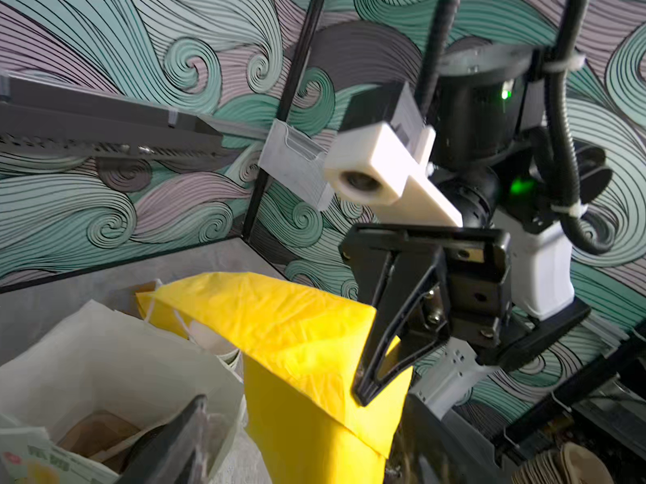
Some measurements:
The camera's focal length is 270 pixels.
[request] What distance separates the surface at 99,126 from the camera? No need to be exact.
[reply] About 41 cm from the camera.
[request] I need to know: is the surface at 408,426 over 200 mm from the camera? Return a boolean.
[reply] False
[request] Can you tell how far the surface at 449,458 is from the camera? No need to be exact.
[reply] 7 cm or so.
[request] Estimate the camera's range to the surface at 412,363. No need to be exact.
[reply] Its depth is about 16 cm.
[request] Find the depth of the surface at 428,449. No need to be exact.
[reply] Close to 8 cm.
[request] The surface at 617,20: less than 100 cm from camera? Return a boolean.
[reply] True
